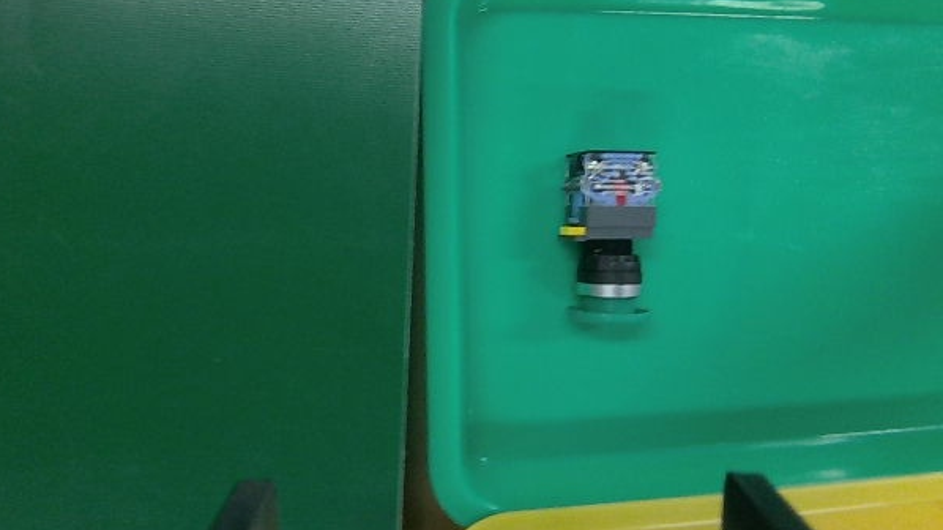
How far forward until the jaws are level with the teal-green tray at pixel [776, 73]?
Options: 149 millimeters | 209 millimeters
209 millimeters

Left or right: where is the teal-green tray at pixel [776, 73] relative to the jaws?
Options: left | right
right

